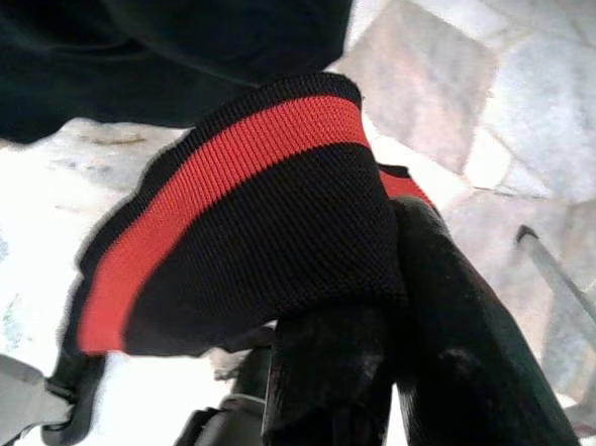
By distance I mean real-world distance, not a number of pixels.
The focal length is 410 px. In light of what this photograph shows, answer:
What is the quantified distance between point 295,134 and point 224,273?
1.02 inches

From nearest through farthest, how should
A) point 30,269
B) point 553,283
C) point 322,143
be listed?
point 322,143 < point 553,283 < point 30,269

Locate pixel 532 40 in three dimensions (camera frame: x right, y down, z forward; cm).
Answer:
(46.6, -36.2, 79.3)

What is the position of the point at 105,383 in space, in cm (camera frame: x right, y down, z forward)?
(-30.3, 25.4, 65.9)

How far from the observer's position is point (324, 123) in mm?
68

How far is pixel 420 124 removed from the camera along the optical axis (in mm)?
747

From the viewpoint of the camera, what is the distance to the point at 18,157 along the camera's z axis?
2.346 feet

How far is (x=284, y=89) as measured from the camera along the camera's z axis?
0.229ft

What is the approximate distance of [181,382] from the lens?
658mm

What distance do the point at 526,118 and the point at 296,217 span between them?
845 mm

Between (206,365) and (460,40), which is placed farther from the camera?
(460,40)

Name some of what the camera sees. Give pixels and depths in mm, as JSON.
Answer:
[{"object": "black-and-red cloth", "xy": [235, 239], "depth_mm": 68}]

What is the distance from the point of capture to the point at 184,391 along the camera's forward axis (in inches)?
25.86

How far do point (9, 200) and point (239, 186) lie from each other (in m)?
0.794

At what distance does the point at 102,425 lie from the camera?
0.649 meters

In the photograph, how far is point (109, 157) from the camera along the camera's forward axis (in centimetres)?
71.6

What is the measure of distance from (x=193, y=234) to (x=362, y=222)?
1.29 inches
